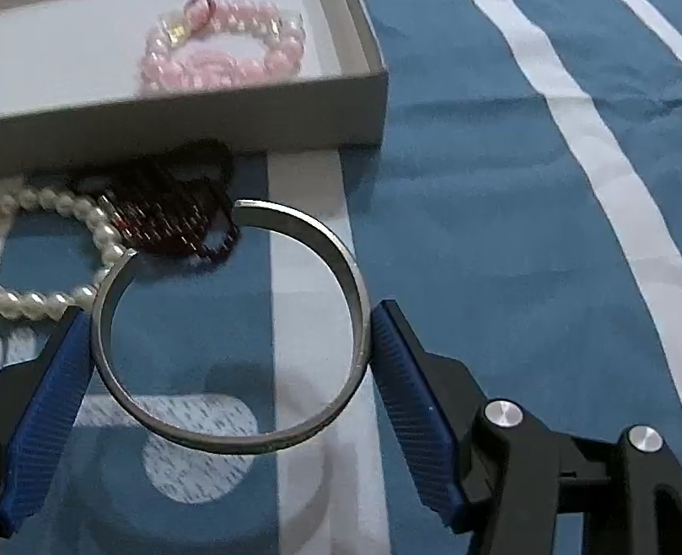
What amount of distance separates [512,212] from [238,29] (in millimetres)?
167

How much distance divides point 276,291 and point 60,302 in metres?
0.07

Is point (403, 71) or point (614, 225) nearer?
point (614, 225)

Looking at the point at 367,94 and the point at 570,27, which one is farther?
the point at 570,27

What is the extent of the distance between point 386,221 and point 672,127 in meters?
0.16

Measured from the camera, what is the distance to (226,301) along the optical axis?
0.16 meters

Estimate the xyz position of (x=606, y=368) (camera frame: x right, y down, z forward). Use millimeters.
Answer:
(85, 32, 149)

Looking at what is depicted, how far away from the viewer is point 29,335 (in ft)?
0.48

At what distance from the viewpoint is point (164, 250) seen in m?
0.17

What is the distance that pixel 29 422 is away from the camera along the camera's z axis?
0.240 feet

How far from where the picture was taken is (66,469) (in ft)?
0.41

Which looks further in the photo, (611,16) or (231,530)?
(611,16)

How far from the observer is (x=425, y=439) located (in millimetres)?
90

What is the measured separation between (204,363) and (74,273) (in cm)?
5.8

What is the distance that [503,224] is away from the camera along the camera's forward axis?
17.9 centimetres

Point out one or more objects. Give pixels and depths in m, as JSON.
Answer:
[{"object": "tray", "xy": [74, 140], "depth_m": 0.170}, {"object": "cuff", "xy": [230, 325], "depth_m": 0.154}]

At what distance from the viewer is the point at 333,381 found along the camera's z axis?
0.481 feet

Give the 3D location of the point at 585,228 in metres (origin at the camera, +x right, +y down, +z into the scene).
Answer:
(0.092, -0.014, 0.179)
